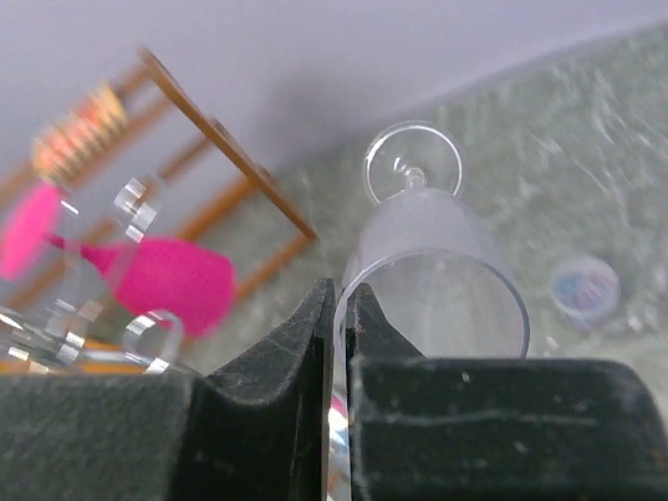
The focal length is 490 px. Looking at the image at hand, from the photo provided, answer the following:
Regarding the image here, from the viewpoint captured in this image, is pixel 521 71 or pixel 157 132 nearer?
pixel 521 71

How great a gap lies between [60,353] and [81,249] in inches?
3.86

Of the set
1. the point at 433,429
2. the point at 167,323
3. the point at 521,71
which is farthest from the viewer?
the point at 521,71

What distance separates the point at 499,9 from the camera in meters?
0.61

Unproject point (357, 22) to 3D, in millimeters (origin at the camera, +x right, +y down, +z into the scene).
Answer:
(31, -299, 630)

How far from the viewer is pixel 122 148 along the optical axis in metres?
0.49

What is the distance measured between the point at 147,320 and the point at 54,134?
0.37 meters

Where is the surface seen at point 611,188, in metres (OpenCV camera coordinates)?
(0.312, -0.070, 0.527)

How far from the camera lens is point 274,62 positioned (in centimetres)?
68.3

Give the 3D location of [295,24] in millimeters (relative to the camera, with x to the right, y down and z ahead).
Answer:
(-50, -296, 632)

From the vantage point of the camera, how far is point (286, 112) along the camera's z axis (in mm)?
757

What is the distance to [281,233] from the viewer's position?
736 millimetres

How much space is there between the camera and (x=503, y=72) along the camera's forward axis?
689 millimetres

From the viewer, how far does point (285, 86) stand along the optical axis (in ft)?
2.35

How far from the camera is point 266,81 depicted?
70.9cm

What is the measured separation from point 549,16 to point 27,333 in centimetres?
67.2

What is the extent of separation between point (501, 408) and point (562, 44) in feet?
2.48

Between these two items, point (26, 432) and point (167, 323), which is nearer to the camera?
point (26, 432)

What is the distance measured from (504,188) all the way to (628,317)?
212 millimetres

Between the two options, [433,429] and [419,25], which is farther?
[419,25]

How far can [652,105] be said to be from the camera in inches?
21.75

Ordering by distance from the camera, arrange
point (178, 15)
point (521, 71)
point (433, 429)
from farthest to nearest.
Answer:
point (521, 71) → point (178, 15) → point (433, 429)

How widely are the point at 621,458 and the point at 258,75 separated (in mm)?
731
